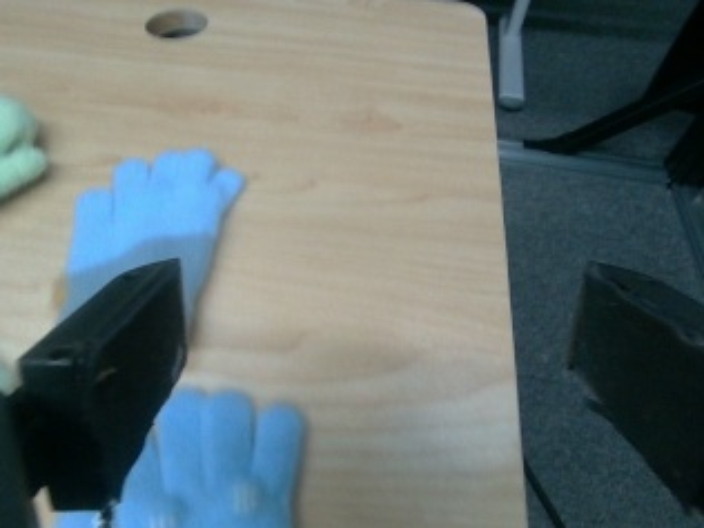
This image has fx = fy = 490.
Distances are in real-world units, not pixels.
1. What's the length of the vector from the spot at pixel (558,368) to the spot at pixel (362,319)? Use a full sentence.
distance from the spot at pixel (558,368) to the spot at pixel (362,319) is roughly 76.1 cm
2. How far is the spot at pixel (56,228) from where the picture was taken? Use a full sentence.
The estimated depth of the spot at pixel (56,228) from the camera is 24.6 cm.
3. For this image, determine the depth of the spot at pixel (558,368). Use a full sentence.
The distance between the lens and the spot at pixel (558,368) is 87.5 cm.
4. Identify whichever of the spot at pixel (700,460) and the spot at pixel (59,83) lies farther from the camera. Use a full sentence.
Comparing the spot at pixel (700,460) with the spot at pixel (59,83), the object at greater depth is the spot at pixel (59,83).
